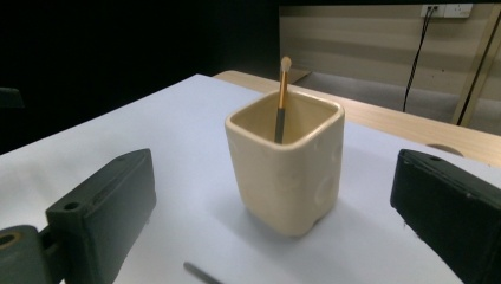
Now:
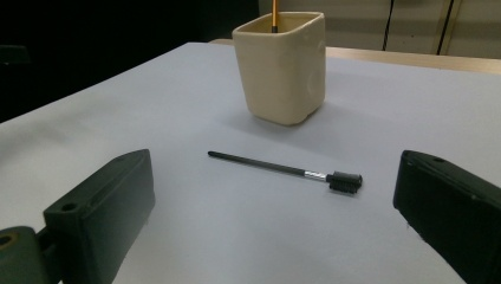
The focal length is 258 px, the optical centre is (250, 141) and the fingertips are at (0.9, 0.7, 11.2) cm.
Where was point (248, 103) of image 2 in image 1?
[242, 197]
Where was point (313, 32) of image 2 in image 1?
[326, 140]
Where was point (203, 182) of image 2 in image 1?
out of view
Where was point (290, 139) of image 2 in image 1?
[288, 255]
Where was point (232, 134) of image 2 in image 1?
[218, 234]
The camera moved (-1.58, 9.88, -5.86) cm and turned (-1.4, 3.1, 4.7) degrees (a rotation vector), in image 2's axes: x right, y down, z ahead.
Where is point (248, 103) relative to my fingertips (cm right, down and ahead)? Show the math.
In image 1: (242, 197)
Lens distortion: small
With the camera's turn undone = (242, 197) rotated by (1.4, -3.1, -4.7) degrees = (232, 192)
Shift in y = 192 - 103 = 89 px
Pixels from centre = 192 - 141 = 51 px
Depth = (focal length * move down - pixels from centre * move ahead) / shift = (258 * 9.88 - 51 * (-5.86)) / 89 = (2549.04 - (-298.86)) / 89 = 2847.9 / 89 = 32.0 cm
Right of the camera = (x - centre x) * depth / focal length = (248 - 250) * 32.0 / 258 = -0.2 cm
Down from the camera = (y - centre y) * depth / focal length = (103 - 141) * 32.0 / 258 = -4.7 cm
From the fingertips = (right, down, depth) - fingertips = (-0.2, -4.7, 32.0) - (0.9, 0.7, 11.2) = (-1.1, -5.4, 20.8) cm
Would the fingertips close on that exact spot? no
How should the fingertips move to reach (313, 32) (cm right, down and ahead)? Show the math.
In image 1: (326, 140)
Lens distortion: small
With the camera's turn undone = (326, 140) rotated by (1.4, -3.1, -4.7) degrees = (311, 128)
Shift in y = 128 - 32 = 96 px
Pixels from centre = 128 - 141 = -13 px
Depth = (focal length * move down - pixels from centre * move ahead) / shift = (258 * 9.88 - (-13) * (-5.86)) / 96 = (2549.04 - 76.18) / 96 = 2472.86 / 96 = 25.8 cm
Right of the camera = (x - centre x) * depth / focal length = (313 - 250) * 25.8 / 258 = 6.3 cm
Down from the camera = (y - centre y) * depth / focal length = (32 - 141) * 25.8 / 258 = -10.9 cm
From the fingertips = (right, down, depth) - fingertips = (6.3, -10.9, 25.8) - (0.9, 0.7, 11.2) = (5.4, -11.6, 14.6) cm
Would the fingertips close on that exact spot? no
